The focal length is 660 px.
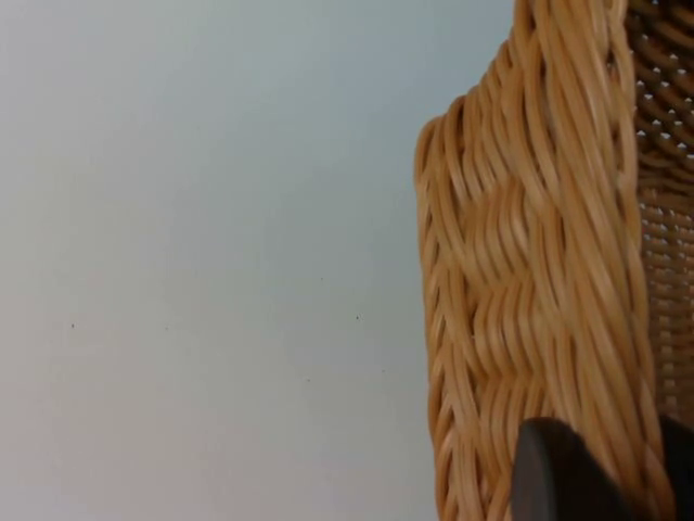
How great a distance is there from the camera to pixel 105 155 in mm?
289

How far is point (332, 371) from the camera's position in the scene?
314mm

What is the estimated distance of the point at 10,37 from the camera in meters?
0.283

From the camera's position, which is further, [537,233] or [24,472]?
[24,472]

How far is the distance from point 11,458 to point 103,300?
6.7 cm

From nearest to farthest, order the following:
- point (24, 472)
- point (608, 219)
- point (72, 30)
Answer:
1. point (608, 219)
2. point (24, 472)
3. point (72, 30)

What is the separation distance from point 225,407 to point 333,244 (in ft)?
0.324

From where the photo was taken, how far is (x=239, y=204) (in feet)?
1.031

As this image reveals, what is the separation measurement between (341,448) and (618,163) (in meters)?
0.220

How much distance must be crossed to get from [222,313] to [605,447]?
214 mm

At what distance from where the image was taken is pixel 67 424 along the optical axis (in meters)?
0.252

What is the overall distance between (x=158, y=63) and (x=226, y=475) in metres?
0.190

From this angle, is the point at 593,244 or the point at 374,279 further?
the point at 374,279

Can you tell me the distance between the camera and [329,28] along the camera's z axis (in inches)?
14.84

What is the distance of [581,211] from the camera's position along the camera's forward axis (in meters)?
0.115

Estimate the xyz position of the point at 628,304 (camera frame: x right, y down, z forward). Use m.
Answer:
(0.046, 0.005, 0.111)

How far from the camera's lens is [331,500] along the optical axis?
0.971 feet

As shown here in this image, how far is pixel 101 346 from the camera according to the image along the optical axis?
26.6 centimetres

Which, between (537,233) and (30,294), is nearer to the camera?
(537,233)

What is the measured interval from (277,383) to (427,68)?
8.69 inches

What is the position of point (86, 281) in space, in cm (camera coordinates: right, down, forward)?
(-10.7, 0.4, 27.0)

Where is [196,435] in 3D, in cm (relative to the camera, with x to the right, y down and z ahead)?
(-6.3, 6.7, 27.5)

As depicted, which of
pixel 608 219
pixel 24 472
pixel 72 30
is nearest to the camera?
pixel 608 219
